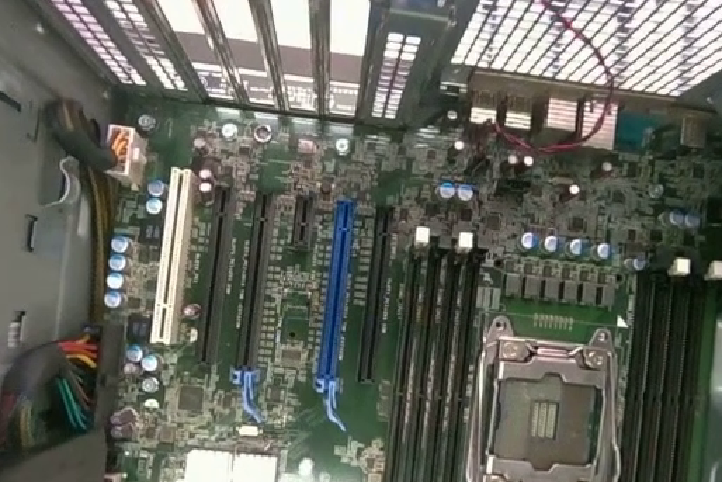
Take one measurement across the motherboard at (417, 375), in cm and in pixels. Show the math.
Physical size ≈ 30.4 cm
Edge pixels: (126, 362), (706, 388)
Size in pixels = sqrt((706 - 126)^2 + (388 - 362)^2) = 581 px
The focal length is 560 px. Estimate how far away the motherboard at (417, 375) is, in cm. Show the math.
Depth = focal length * physical size / size in pixels = 560 * 30.4 / 581 = 29.3 cm
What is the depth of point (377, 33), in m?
0.196
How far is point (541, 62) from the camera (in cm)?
24.3
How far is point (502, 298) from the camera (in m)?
0.290
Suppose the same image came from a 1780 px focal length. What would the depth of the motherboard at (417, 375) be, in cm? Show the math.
Depth = focal length * physical size / size in pixels = 1780 * 30.4 / 581 = 93.1 cm
